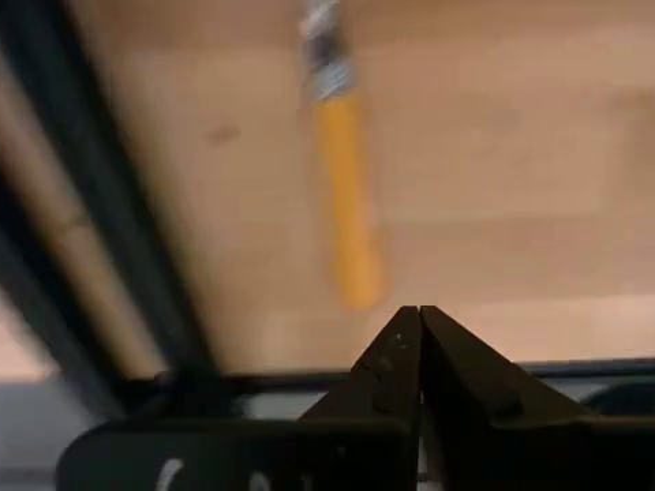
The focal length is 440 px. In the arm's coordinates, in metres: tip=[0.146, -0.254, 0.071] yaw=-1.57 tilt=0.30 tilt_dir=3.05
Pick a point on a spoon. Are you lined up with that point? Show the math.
Spoon: at (343, 177)
Going straight down, the gripper lands at: (408, 174)
Offset right in the picture ~ -0.025 m
Offset up in the picture ~ -0.001 m
Picture right, in the arm's axes = (cos(yaw), sin(yaw)) = (cos(-1.57), sin(-1.57)) = (0.001, -1.000)
Picture up, in the arm's axes = (-sin(yaw), cos(yaw)) = (1.000, 0.001)
Move = offset right * picture right + offset up * picture up = -0.025 * (0.001, -1.000) + (-0.001) * (1.000, 0.001) = (-0.001, 0.025) m
Target = tip + move = (0.146, -0.254) + (-0.001, 0.025) = (0.145, -0.229) m
Distance to move = sqrt((-0.001)**2 + 0.025**2) = 0.025 m
Lined up (within 0.02 m)? 0.025 >= 0.02, so no
